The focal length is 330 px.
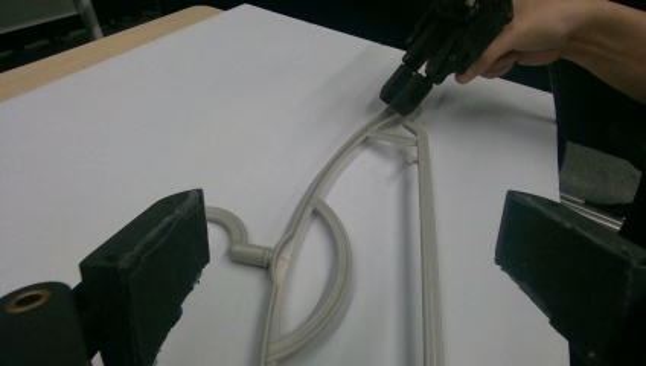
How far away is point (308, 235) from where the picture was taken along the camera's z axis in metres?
0.244

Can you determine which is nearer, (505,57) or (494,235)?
(494,235)

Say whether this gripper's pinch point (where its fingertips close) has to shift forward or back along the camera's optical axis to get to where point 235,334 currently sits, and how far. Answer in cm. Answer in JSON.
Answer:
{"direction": "forward", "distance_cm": 7.7}

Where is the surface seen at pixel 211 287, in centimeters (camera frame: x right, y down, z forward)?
(-7.1, 6.6, 20.9)

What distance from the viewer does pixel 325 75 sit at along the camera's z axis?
0.412 m

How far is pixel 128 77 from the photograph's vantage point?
367 mm

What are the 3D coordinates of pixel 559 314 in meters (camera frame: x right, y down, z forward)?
(0.054, 0.030, 0.074)

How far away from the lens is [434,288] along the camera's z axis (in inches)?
8.69

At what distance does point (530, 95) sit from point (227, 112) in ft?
1.247

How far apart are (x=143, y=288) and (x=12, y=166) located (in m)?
0.291

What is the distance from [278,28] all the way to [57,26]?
193.8cm

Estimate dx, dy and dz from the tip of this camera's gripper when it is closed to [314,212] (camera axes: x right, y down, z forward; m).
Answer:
(-0.016, 0.016, 0.146)

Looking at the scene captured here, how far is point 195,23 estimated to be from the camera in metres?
0.482

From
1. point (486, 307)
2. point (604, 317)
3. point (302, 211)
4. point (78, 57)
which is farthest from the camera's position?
point (78, 57)

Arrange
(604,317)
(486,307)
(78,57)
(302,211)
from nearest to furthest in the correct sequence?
(604,317)
(486,307)
(302,211)
(78,57)

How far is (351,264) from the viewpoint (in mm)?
230

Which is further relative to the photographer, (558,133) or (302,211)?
(558,133)

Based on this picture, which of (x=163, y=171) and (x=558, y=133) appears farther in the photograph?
(x=558, y=133)

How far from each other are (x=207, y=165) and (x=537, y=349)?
0.272m

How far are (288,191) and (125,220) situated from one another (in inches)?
4.78

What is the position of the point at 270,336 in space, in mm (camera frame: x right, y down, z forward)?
(-31, 89, 192)

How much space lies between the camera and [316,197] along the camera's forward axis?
0.883ft

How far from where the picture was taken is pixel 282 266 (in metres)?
0.224

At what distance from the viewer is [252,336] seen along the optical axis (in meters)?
0.191

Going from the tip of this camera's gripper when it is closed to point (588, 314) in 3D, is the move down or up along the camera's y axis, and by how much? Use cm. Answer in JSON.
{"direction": "down", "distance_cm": 2.0}

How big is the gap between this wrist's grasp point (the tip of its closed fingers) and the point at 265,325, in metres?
0.119

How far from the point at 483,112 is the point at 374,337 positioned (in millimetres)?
302
